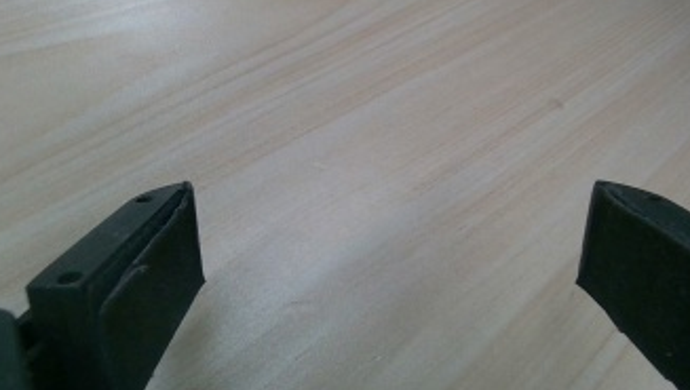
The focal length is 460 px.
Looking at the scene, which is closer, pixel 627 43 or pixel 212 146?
pixel 212 146

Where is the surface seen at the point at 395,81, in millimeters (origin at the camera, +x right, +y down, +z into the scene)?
(19, -42, 169)

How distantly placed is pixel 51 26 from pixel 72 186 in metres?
0.064

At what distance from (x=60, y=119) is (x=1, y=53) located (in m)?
0.033

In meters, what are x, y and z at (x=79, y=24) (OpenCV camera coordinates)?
(-0.092, -0.059, 0.155)

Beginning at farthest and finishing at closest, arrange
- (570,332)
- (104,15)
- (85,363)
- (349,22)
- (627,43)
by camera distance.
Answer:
(627,43) > (349,22) > (104,15) > (570,332) > (85,363)

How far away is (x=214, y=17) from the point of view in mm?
168

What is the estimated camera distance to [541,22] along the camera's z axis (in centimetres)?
20.3

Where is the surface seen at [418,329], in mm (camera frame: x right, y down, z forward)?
(20, 37, 126)

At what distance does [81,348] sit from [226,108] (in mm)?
100

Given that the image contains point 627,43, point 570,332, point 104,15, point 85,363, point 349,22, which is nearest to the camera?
point 85,363

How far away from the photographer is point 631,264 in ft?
0.262

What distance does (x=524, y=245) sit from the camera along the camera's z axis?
0.475 feet

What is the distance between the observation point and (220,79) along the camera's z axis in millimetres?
155

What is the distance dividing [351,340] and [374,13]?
0.129 meters

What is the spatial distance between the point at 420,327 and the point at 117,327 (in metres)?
0.082

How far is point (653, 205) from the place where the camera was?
3.17 inches

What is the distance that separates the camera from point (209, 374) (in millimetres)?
112

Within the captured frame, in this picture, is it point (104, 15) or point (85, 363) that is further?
point (104, 15)

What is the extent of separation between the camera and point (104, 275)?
0.212 feet

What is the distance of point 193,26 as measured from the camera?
16.4 centimetres

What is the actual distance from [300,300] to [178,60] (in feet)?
0.305

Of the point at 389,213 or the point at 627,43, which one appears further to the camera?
the point at 627,43
